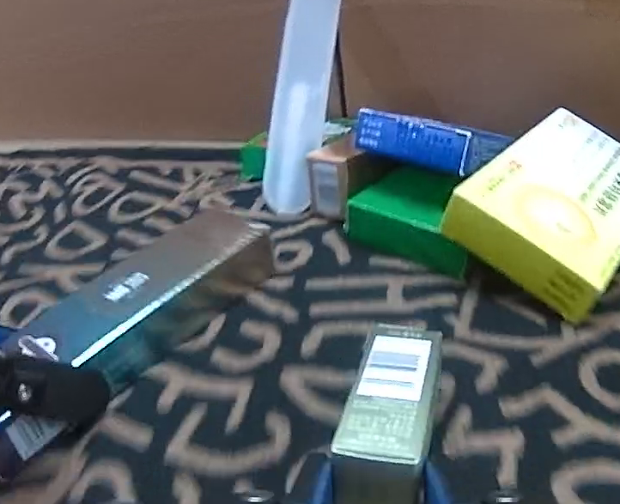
Along the viewing direction, how far away is the upright frosted plastic case at column 300, row 93? 30.2 centimeters
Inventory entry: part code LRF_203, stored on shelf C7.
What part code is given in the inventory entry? The part code is LRF_203.
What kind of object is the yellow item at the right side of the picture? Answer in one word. Box
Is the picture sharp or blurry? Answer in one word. Blurry
At what distance from the camera does the green box at column 399, row 221 appear? 25.9 centimeters
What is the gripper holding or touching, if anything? It appears to be holding a small olive-green box with a white barcode label.
is the point at column 178, row 94 nearer to camera compared to the small brown box at column 331, row 179
True or false? false
how far apart the green box at column 399, row 221 and the small brown box at column 331, row 179 4.2 centimeters
